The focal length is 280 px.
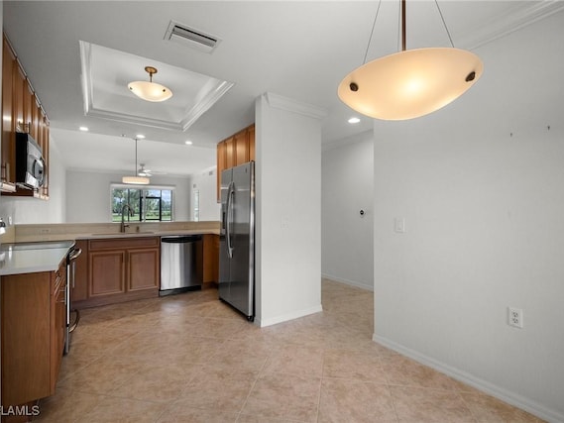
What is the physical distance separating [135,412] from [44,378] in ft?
1.80

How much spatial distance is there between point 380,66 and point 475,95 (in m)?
1.39

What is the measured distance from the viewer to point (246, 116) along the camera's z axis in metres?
3.54

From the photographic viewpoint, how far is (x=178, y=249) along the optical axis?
422 cm

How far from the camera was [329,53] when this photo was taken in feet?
7.21

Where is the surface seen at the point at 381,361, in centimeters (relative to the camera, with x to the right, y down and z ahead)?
(80, 121, 227)

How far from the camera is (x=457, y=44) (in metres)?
2.02

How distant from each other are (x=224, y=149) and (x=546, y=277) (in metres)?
4.06

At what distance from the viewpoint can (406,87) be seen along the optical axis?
1.05 meters

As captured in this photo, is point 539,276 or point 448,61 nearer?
point 448,61

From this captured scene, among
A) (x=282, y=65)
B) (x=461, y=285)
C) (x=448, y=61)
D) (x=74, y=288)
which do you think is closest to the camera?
(x=448, y=61)

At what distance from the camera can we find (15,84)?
2167 millimetres

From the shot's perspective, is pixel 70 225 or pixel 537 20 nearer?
pixel 537 20

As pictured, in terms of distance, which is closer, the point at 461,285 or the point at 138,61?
the point at 461,285

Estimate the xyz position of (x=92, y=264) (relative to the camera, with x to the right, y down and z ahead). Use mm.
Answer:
(-2401, 667, 3645)

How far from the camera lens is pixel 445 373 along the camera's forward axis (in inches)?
81.1

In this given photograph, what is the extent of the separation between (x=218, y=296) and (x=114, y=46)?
3.14 meters

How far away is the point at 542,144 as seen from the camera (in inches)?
64.6

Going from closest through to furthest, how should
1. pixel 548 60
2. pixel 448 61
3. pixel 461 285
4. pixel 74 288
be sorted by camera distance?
pixel 448 61 < pixel 548 60 < pixel 461 285 < pixel 74 288

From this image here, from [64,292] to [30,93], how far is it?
1899 millimetres

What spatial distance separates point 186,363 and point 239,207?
1650 mm

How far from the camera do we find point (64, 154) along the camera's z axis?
706 centimetres

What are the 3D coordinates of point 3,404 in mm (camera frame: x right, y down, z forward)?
(-1519, 1055, 1578)
